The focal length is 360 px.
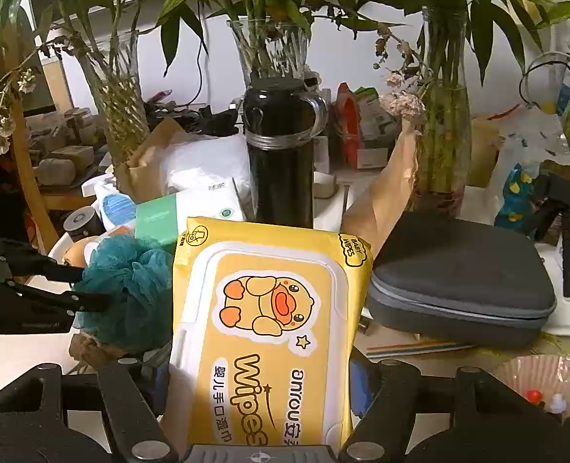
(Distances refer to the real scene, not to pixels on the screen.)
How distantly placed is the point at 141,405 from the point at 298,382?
5.2 cm

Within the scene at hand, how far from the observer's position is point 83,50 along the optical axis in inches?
16.57

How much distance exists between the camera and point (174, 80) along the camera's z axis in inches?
40.48

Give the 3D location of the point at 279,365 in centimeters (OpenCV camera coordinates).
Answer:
(-0.1, 4.1, 10.7)

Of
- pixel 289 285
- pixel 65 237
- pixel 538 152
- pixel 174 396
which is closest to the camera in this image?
pixel 174 396

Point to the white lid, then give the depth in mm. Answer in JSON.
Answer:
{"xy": [265, 325], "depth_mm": 112}

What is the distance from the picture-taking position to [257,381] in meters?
0.103

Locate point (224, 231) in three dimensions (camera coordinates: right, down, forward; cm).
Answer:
(-2.1, 0.0, 12.9)

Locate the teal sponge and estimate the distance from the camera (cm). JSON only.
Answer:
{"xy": [133, 290], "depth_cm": 32.8}

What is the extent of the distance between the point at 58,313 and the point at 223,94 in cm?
91.1

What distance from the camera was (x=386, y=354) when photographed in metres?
0.360

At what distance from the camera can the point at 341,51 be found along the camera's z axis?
0.863m

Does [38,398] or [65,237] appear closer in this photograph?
[38,398]

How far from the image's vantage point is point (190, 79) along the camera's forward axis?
3.359 ft

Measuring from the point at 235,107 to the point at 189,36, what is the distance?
0.317 m

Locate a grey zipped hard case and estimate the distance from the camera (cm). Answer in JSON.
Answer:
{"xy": [460, 281], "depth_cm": 32.8}

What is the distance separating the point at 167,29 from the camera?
454 mm

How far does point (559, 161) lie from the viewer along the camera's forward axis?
387 mm

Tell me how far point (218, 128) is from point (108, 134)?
0.945ft

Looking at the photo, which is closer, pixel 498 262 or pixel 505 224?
pixel 498 262
